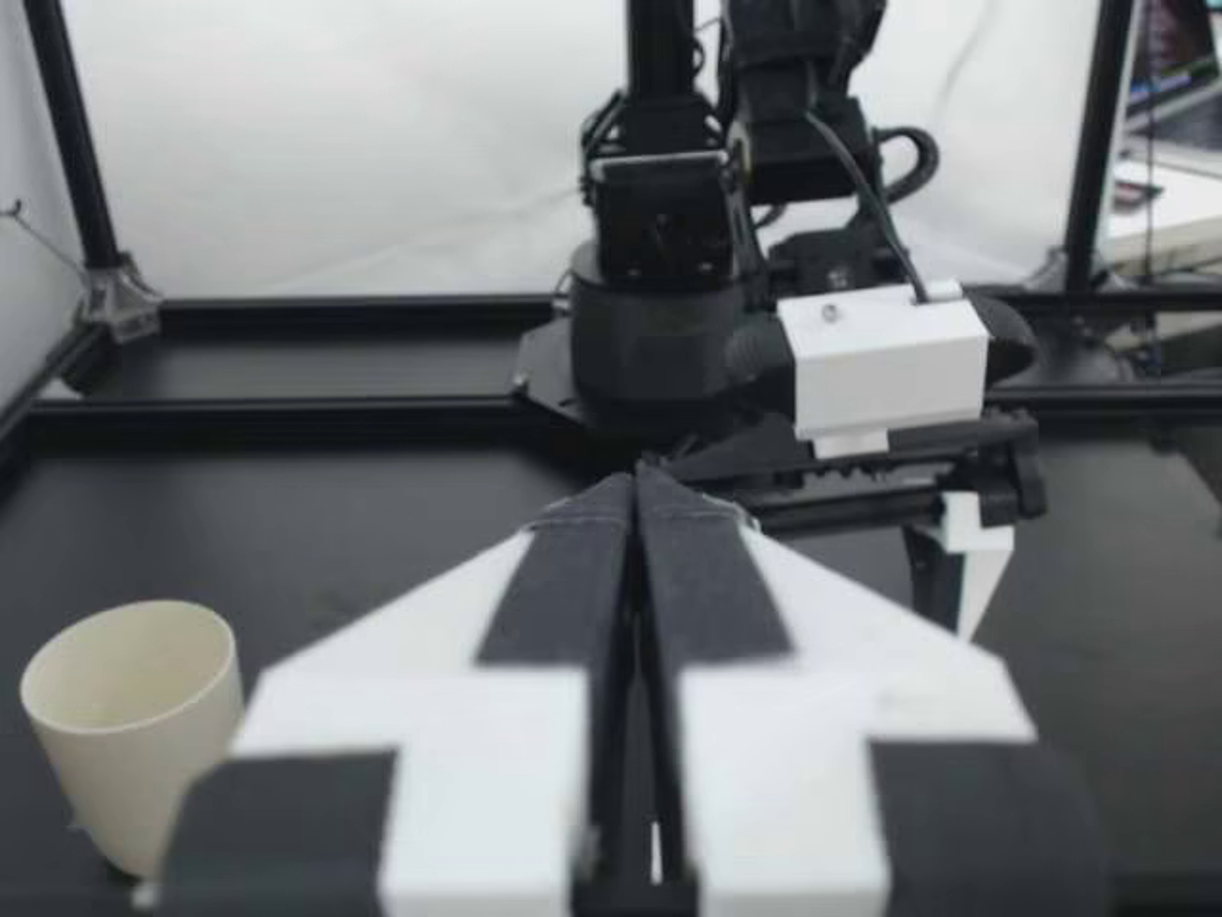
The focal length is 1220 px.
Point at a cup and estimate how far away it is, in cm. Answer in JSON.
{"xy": [134, 692], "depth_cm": 49.0}
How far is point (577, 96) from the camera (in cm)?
91.8
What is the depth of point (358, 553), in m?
0.66
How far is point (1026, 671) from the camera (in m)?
0.56
